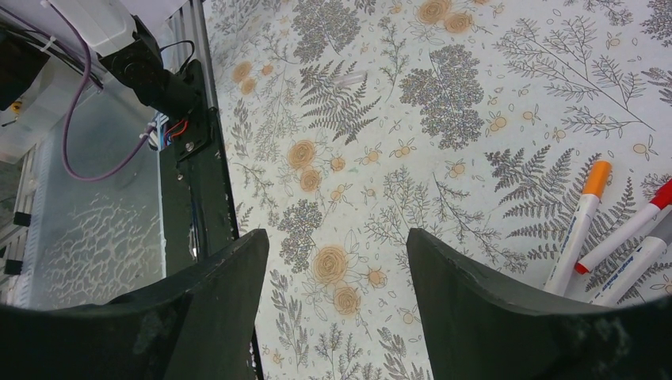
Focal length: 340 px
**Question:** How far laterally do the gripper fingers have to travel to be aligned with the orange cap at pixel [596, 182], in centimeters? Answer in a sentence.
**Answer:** Lining my fingers up with the orange cap at pixel [596, 182] takes a sideways move of 20.6 cm to the right.

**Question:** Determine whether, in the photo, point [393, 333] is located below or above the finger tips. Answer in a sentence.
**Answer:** Point [393, 333] appears below the finger tips in the photo.

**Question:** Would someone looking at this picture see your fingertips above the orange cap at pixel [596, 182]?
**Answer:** No.

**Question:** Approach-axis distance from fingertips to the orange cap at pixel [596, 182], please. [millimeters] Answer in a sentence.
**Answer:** In the gripper's forward direction, the gap from the tips to the orange cap at pixel [596, 182] measures 99 mm.

